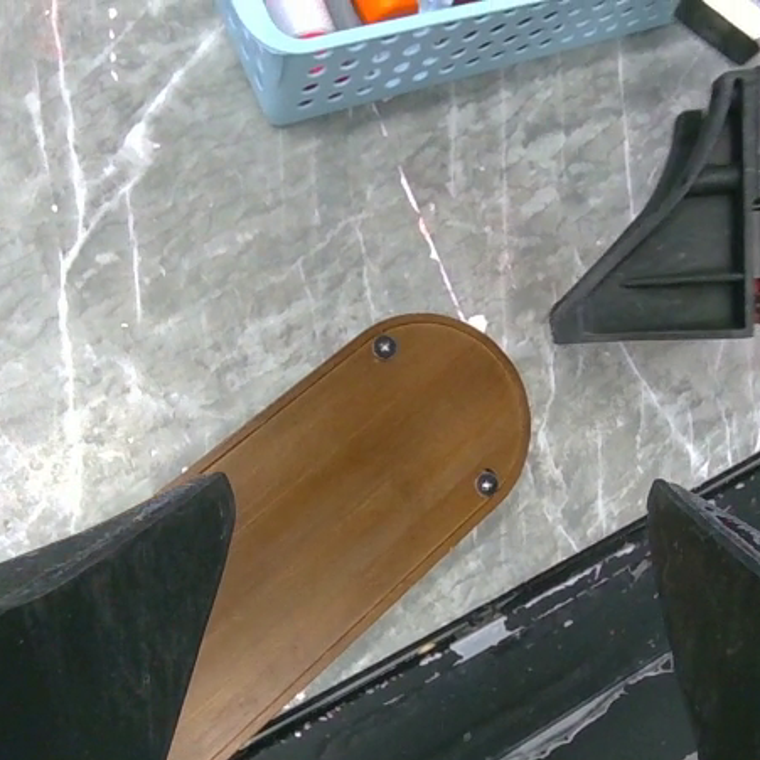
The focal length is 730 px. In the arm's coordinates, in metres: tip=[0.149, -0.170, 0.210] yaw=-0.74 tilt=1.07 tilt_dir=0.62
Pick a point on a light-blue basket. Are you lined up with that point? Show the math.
Light-blue basket: pixel (356, 66)
Spot straight below the gripper: (304, 501)
Offset right in the picture ~ 0.008 m
Offset up in the picture ~ 0.182 m
Picture right, in the arm's axes = (cos(yaw), sin(yaw)) = (cos(-0.74), sin(-0.74)) = (0.738, -0.674)
Picture up, in the arm's axes = (-sin(yaw), cos(yaw)) = (0.674, 0.738)
Move = offset right * picture right + offset up * picture up = 0.008 * (0.738, -0.674) + 0.182 * (0.674, 0.738) = (0.129, 0.129) m
New position = tip + move = (0.149, -0.170) + (0.129, 0.129) = (0.278, -0.041) m
Distance to move = sqrt(0.129**2 + 0.129**2) = 0.182 m
Lined up (within 0.02 m)? 0.182 >= 0.02, so no
